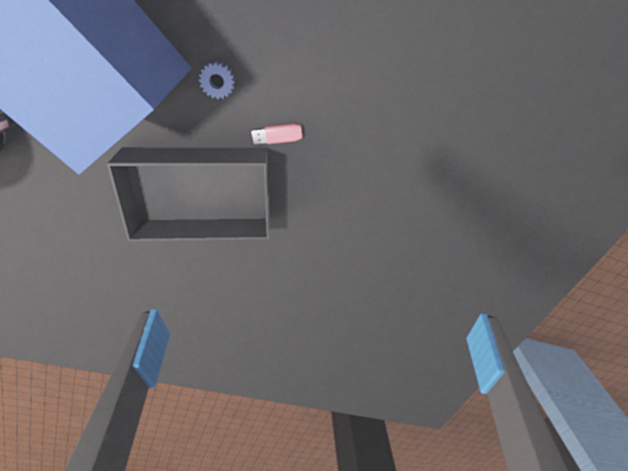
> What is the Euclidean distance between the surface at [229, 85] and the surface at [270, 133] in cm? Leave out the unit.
5
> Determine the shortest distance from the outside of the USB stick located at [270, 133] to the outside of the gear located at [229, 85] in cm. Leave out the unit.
4
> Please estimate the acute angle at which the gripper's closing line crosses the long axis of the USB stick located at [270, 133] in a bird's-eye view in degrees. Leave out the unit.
5
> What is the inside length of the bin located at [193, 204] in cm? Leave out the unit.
12
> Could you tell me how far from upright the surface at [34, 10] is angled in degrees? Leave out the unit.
90
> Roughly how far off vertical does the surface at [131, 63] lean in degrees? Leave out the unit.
0
